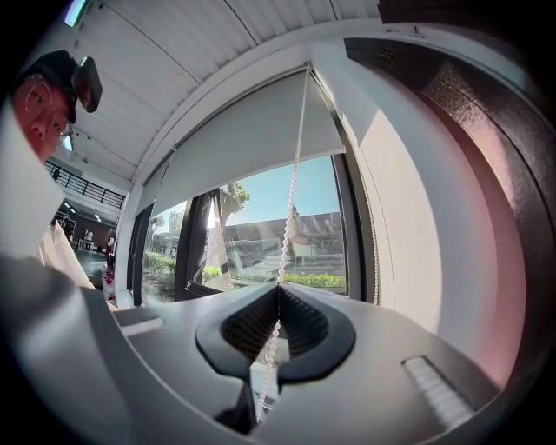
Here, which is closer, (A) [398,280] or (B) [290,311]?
(B) [290,311]

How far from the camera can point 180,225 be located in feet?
2.220

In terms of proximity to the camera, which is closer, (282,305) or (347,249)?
(282,305)

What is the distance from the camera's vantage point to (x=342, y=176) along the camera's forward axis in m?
0.400

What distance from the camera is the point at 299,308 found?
7.9 centimetres

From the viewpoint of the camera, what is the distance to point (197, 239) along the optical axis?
684 millimetres

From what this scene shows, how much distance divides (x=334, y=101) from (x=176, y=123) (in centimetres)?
163.0

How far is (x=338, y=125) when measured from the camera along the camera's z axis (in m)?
0.424

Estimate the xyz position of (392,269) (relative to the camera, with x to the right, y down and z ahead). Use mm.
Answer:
(206, 96, 195)

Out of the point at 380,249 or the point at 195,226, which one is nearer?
the point at 380,249

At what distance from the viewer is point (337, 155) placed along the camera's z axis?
1.404 ft

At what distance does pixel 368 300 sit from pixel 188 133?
6.191 feet

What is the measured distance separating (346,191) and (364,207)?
81 millimetres

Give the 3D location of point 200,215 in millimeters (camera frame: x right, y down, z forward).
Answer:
(-504, -20, 722)

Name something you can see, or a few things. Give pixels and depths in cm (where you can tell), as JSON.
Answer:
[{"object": "blind", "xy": [253, 140], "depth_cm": 55.9}, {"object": "bead chain", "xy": [291, 209]}]

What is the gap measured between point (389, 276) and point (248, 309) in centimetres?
27.6

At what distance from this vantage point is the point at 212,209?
0.752 metres

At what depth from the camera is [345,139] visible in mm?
395
